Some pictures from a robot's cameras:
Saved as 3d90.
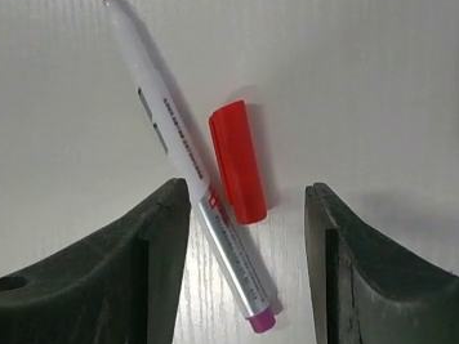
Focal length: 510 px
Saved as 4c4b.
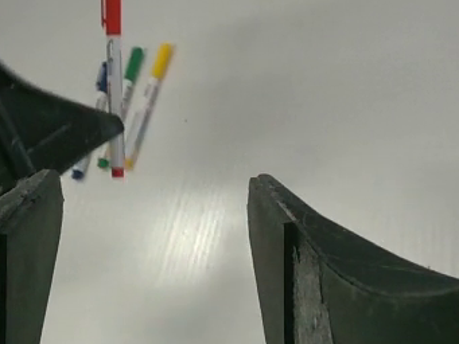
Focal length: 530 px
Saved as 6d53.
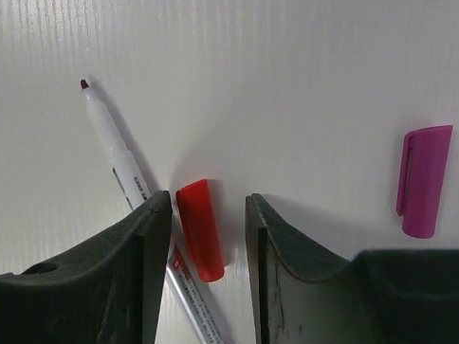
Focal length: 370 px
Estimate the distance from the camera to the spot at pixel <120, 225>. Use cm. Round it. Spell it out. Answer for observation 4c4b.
Forty-seven centimetres
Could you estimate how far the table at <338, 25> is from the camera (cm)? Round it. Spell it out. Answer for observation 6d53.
Thirteen centimetres
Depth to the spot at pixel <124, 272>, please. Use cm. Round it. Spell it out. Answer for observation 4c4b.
Forty-five centimetres
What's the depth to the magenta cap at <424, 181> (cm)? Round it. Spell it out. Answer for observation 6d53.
Thirteen centimetres
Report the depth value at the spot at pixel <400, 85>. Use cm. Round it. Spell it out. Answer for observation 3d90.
Sixteen centimetres
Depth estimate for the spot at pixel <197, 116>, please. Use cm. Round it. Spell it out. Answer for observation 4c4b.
Forty-nine centimetres
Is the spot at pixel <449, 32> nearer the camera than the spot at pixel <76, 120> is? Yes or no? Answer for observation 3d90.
Yes
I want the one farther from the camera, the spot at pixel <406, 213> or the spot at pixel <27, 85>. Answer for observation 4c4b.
The spot at pixel <406, 213>
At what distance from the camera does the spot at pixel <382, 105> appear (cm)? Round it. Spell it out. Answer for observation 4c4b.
Forty-three centimetres
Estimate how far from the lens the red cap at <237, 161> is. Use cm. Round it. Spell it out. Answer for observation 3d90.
Seventeen centimetres
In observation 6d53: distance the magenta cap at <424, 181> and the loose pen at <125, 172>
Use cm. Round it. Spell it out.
Eleven centimetres
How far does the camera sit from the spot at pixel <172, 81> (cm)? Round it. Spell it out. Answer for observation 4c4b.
Fifty-two centimetres
